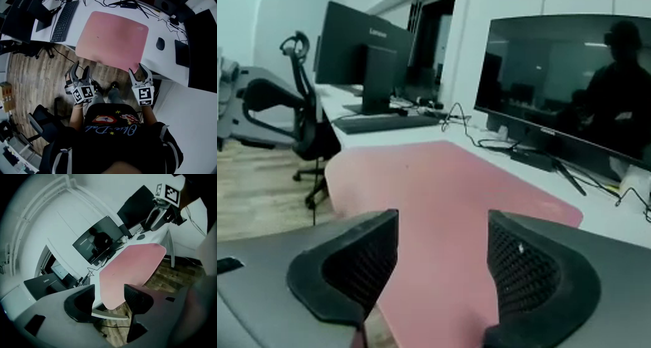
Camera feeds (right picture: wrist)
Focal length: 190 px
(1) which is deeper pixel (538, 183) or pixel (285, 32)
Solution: pixel (285, 32)
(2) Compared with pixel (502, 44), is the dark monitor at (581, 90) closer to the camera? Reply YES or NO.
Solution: YES
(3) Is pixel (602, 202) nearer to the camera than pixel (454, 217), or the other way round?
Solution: pixel (454, 217)
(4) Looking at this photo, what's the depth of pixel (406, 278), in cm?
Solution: 21.3 centimeters
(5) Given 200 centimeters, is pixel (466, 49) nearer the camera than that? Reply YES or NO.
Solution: YES
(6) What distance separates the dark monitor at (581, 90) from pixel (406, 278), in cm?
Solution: 56.4 centimeters
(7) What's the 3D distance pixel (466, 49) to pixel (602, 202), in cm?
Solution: 96.9 centimeters
